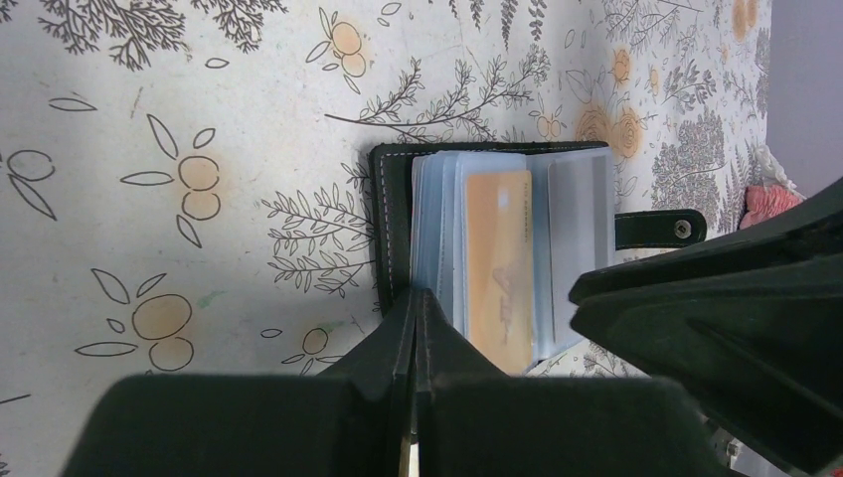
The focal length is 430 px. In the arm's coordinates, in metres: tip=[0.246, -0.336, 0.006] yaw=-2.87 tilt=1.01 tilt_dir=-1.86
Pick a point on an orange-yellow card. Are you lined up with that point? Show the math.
Orange-yellow card: at (499, 193)
Going straight down, the gripper lands at: (407, 294)
Error right in the picture ≈ 0.029 m
Error up in the picture ≈ 0.037 m
Picture right, in the arm's axes = (cos(yaw), sin(yaw)) = (cos(-2.87), sin(-2.87)) = (-0.963, -0.268)
Picture up, in the arm's axes = (-sin(yaw), cos(yaw)) = (0.268, -0.963)
Move = error right · picture right + error up · picture up = 0.029 · (-0.963, -0.268) + 0.037 · (0.268, -0.963) = (-0.018, -0.043) m
New position = tip + move = (0.246, -0.336) + (-0.018, -0.043) = (0.228, -0.379) m
Distance to move = √((-0.018)² + (-0.043)²) = 0.047 m
Lined up (within 0.02 m)? 0.047 ≥ 0.02, so no
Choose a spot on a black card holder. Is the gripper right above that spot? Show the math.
Black card holder: at (659, 229)
Going straight down, the gripper lands at: (407, 294)
Error right in the picture ≈ 0.148 m
Error up in the picture ≈ 0.021 m
Picture right, in the arm's axes = (cos(yaw), sin(yaw)) = (cos(-2.87), sin(-2.87)) = (-0.963, -0.268)
Picture up, in the arm's axes = (-sin(yaw), cos(yaw)) = (0.268, -0.963)
Move = error right · picture right + error up · picture up = 0.148 · (-0.963, -0.268) + 0.021 · (0.268, -0.963) = (-0.137, -0.060) m
New position = tip + move = (0.246, -0.336) + (-0.137, -0.060) = (0.109, -0.396) m
Distance to move = √((-0.137)² + (-0.060)²) = 0.150 m
Lined up (within 0.02 m)? 0.150 ≥ 0.02, so no
